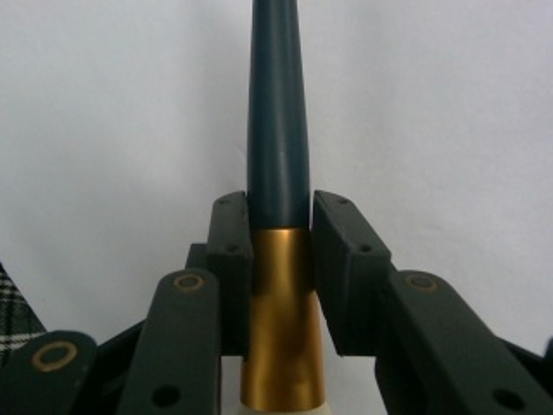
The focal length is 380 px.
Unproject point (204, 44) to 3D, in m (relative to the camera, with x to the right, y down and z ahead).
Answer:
(-0.032, -0.072, 0.164)

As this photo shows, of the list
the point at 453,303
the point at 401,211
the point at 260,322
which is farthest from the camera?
the point at 401,211

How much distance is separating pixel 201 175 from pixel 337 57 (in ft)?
0.252

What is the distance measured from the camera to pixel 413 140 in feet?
0.520

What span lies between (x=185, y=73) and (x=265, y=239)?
0.101 meters

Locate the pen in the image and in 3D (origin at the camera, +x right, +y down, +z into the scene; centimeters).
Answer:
[277,156], at (0.0, -1.3, 9.9)

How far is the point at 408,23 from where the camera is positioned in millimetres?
164

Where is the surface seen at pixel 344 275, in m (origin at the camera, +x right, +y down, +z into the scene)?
(0.014, 0.014, 0.079)

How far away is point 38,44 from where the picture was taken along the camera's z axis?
16.5cm

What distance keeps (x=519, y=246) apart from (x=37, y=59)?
0.222 m

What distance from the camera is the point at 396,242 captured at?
15.4 centimetres

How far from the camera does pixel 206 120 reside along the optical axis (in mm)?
160

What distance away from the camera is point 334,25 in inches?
6.47

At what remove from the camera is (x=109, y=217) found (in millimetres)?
155

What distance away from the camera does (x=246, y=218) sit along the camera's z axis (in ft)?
0.307

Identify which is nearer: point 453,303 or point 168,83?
point 453,303

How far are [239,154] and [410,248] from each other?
0.259 ft

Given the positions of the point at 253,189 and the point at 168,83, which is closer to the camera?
the point at 253,189
